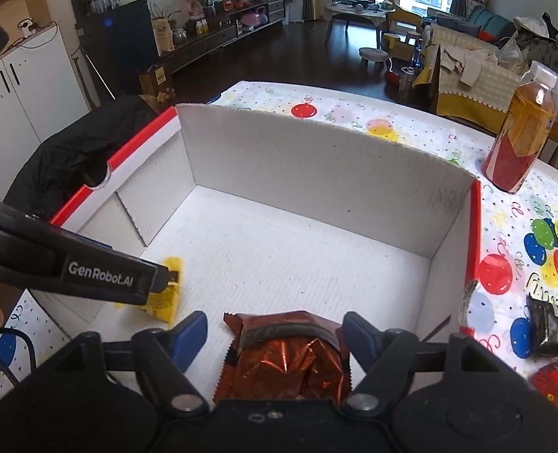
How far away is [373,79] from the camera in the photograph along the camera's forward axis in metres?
2.266

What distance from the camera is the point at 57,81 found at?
1243 millimetres

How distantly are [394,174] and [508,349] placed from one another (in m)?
0.196

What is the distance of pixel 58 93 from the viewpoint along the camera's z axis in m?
1.287

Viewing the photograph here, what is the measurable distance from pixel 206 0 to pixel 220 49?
24.55 inches

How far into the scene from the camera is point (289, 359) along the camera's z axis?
0.530ft

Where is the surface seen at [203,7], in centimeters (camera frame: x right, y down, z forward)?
(-76.1, -228.2, 240.6)

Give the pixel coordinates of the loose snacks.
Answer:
[555, 331]

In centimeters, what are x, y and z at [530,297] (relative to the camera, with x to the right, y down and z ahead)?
(26.8, 6.9, 22.7)

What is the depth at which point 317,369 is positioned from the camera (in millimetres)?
161

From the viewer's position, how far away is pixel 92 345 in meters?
0.071

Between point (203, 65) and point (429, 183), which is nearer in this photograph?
point (429, 183)

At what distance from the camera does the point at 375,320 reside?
0.231 m

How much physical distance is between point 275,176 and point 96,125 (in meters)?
0.407

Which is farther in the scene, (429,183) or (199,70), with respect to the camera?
(199,70)

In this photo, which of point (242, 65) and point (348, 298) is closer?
point (348, 298)

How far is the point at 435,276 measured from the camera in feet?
0.737

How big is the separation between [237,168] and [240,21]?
11.503ft
